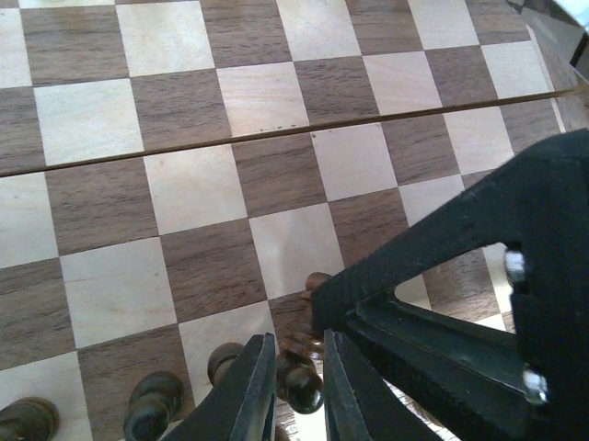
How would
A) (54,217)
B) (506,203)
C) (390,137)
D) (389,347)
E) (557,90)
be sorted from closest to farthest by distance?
(506,203) → (389,347) → (54,217) → (390,137) → (557,90)

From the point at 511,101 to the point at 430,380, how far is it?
14.3cm

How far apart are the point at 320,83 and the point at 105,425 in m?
0.141

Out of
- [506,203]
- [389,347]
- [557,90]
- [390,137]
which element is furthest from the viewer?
[557,90]

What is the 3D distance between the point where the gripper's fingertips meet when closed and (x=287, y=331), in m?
0.031

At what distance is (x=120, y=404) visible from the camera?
111 mm

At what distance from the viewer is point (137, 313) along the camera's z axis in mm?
116

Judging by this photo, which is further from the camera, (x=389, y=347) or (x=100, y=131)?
(x=100, y=131)

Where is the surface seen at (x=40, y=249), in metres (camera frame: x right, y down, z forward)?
(-0.081, 0.008, 0.112)

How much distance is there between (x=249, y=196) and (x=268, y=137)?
0.025 metres

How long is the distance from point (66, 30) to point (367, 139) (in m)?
0.116

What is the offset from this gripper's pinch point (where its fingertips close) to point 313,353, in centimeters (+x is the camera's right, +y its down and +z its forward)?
(0.4, 0.6, 1.7)

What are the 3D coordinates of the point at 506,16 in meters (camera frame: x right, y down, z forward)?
(0.101, -0.101, 0.173)

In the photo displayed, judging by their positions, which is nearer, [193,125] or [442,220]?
[442,220]

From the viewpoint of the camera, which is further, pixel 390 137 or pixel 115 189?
pixel 390 137

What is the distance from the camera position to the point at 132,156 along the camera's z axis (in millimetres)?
124

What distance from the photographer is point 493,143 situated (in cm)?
15.9

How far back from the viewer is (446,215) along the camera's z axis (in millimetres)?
71

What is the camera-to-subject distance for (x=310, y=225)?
0.439ft

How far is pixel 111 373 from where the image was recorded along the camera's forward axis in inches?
4.39

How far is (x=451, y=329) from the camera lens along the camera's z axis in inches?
3.90

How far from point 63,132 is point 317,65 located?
0.315 ft

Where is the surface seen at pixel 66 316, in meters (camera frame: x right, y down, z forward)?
(-0.072, 0.029, 0.111)

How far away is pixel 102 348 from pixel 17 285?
32mm

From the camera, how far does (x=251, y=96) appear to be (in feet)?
0.448

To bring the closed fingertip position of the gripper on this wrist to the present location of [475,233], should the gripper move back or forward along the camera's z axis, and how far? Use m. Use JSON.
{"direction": "back", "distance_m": 0.029}

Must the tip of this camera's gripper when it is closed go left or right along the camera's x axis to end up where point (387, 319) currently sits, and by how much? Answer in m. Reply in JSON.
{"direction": "right", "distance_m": 0.026}
